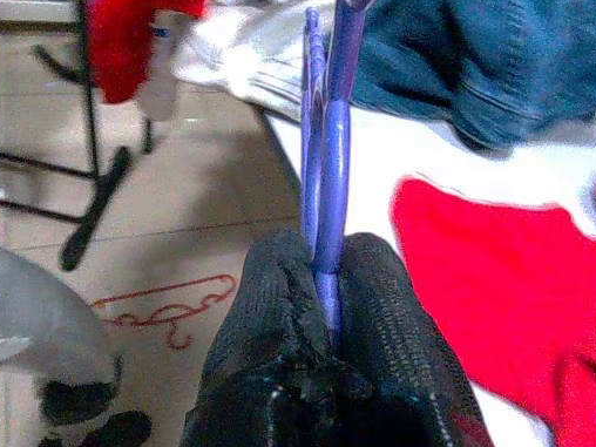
<question>Which is nearer to us in this shot, pixel (337, 158) or pixel (105, 48)?</question>
<answer>Pixel (337, 158)</answer>
<question>Going by depth from the camera, is pixel (115, 167) the nearer one relative to pixel (543, 405)? Yes or no?</question>
<answer>No</answer>
<question>Range to pixel (520, 285)?</question>
<answer>Approximately 30.2 cm</answer>
<question>Is pixel (539, 218) less than 80 cm out from the lens? Yes or no?</question>
<answer>Yes</answer>
<question>What's the range from the camera to pixel (222, 76)?</question>
<answer>Approximately 37.4 cm</answer>
<question>Measure pixel (337, 158) to pixel (539, 218), straight line.</question>
<answer>Approximately 31.5 cm</answer>
